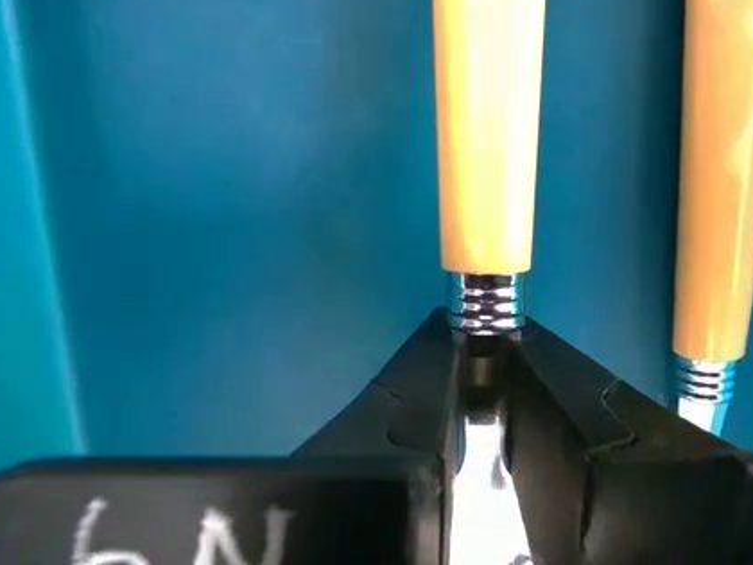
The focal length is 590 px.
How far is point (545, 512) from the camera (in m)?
0.082
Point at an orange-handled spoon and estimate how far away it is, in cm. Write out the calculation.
Location: (486, 99)
Edge pixels: (436, 128), (538, 128)
Span in pixels = 538 − 436 = 102 px
True span ≈ 1.5 cm
Distance = focal length × true span ÷ span in pixels = 590 × 1.5 ÷ 102 = 8.7 cm
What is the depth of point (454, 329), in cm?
9.7
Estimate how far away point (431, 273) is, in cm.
11.8
